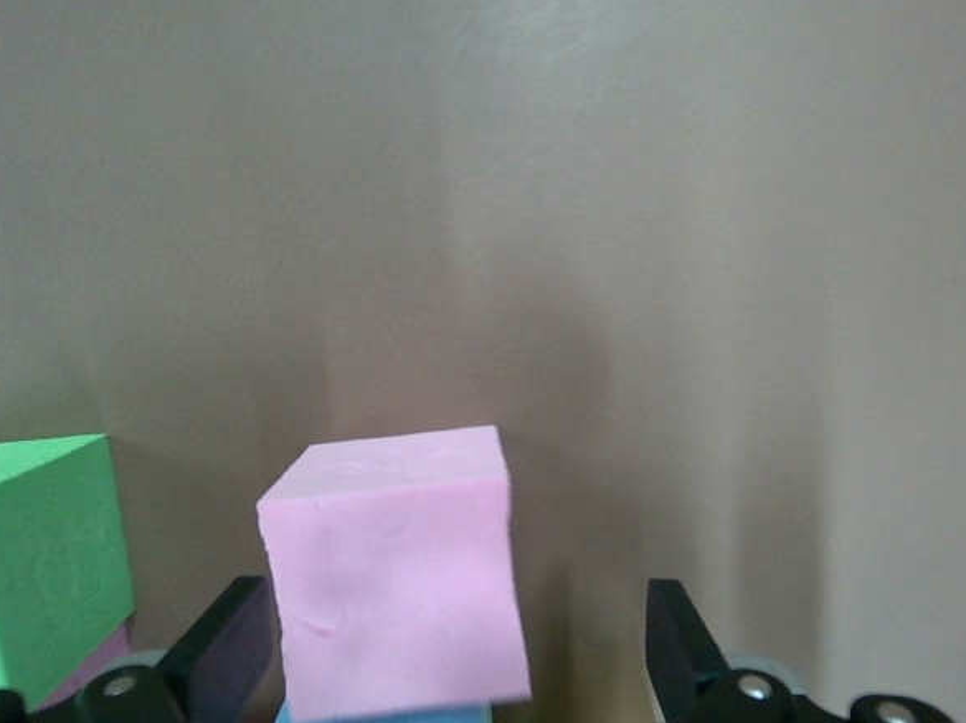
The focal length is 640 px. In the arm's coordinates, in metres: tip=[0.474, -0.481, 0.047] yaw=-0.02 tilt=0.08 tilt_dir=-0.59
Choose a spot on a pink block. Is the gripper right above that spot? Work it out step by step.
Pink block: at (385, 530)
Going straight down, the gripper lands at: (458, 615)
Error right in the image ≈ -0.017 m
Error up in the image ≈ 0.028 m
Image right, in the arm's axes = (cos(yaw), sin(yaw)) = (cos(-0.02), sin(-0.02)) = (1.000, -0.020)
Image up, in the arm's axes = (-sin(yaw), cos(yaw)) = (0.020, 1.000)
Move = error right × image right + error up × image up = -0.017 × (1.000, -0.020) + 0.028 × (0.020, 1.000) = (-0.016, 0.028) m
Goal = tip + move = (0.474, -0.481) + (-0.016, 0.028) = (0.458, -0.453) m
Distance to move = √((-0.016)² + 0.028²) = 0.032 m
Lined up (within 0.02 m)? 0.032 ≥ 0.02, so no
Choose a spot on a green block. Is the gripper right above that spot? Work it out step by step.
Green block: at (48, 568)
Going straight down, the gripper lands at: (458, 615)
Error right in the image ≈ -0.112 m
Error up in the image ≈ 0.009 m
Image right, in the arm's axes = (cos(yaw), sin(yaw)) = (cos(-0.02), sin(-0.02)) = (1.000, -0.020)
Image up, in the arm's axes = (-sin(yaw), cos(yaw)) = (0.020, 1.000)
Move = error right × image right + error up × image up = -0.112 × (1.000, -0.020) + 0.009 × (0.020, 1.000) = (-0.112, 0.011) m
Goal = tip + move = (0.474, -0.481) + (-0.112, 0.011) = (0.362, -0.470) m
Distance to move = √((-0.112)² + 0.011²) = 0.113 m
Lined up (within 0.02 m)? 0.113 ≥ 0.02, so no
